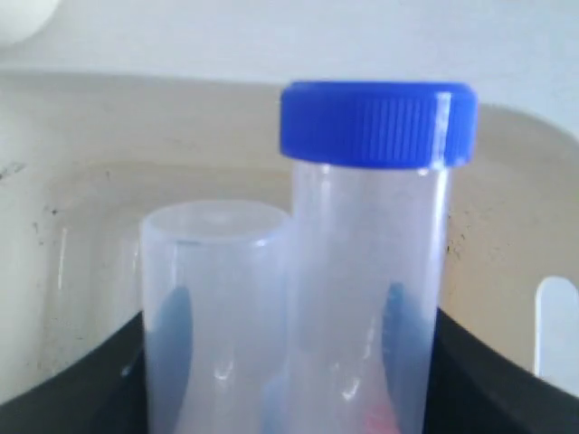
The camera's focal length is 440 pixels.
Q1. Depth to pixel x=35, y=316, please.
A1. approximately 25.9 centimeters

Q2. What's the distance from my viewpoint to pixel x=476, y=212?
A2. approximately 26.9 centimeters

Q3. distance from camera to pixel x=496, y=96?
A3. approximately 27.2 centimeters

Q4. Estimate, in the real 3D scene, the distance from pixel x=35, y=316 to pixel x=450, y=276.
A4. approximately 24.2 centimeters

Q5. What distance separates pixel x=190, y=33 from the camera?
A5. approximately 27.4 centimeters

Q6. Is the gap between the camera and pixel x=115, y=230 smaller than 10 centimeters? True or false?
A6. false

